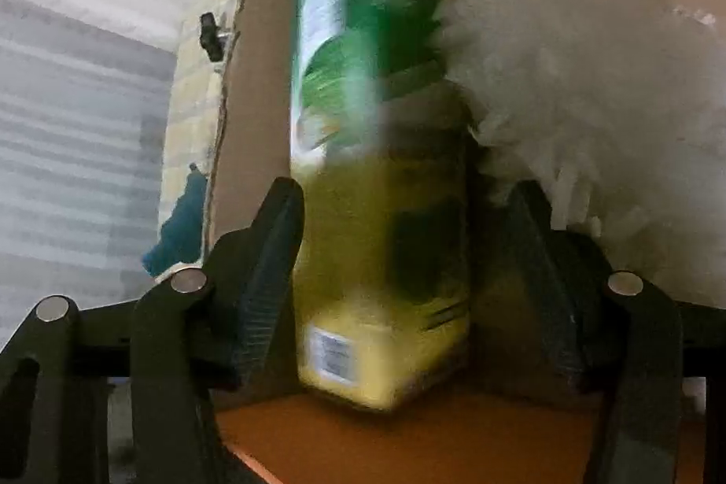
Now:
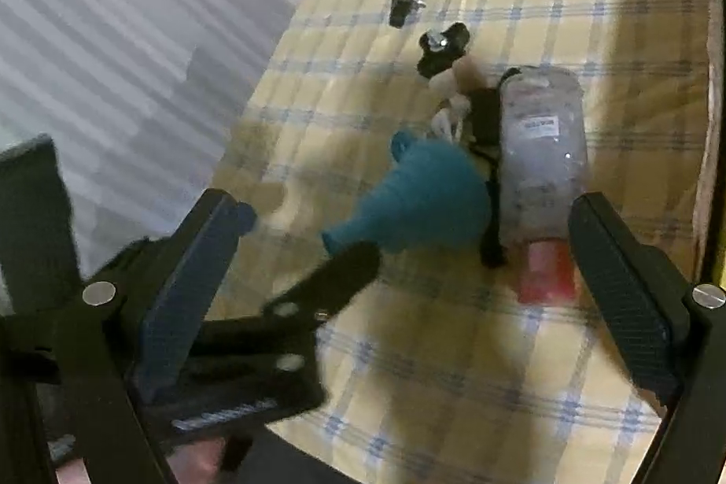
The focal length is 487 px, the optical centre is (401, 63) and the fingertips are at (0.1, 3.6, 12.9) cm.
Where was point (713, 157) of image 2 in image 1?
[233, 162]
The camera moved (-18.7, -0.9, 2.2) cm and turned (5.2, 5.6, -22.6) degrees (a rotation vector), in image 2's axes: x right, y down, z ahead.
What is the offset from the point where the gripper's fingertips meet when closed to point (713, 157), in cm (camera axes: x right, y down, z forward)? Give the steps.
Same point in image 1: (233, 162)
Lens distortion: too large to triangulate
Estimated depth ≈ 13.0 cm
Right of the camera ≈ 9.9 cm
Down from the camera ≈ 3.0 cm
From the fingertips = (right, down, depth) − fingertips = (9.9, 3.0, 13.0) − (0.1, 3.6, 12.9) = (9.8, -0.6, 0.1) cm
Between the fingers? no
